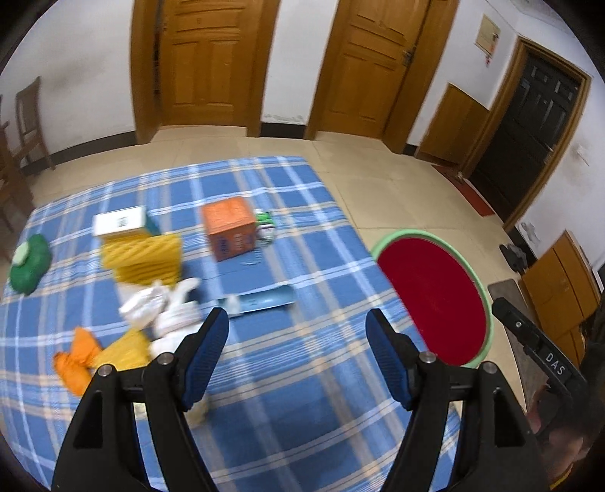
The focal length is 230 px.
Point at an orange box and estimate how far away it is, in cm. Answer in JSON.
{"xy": [229, 227], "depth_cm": 21.1}
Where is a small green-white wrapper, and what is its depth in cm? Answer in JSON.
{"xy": [265, 227], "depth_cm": 25.8}
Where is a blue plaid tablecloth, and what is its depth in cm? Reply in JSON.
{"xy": [287, 397], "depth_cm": 16.5}
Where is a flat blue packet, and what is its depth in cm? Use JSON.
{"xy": [265, 299], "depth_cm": 20.9}
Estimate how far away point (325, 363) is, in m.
0.189
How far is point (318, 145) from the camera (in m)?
1.679
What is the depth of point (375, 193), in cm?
140.2
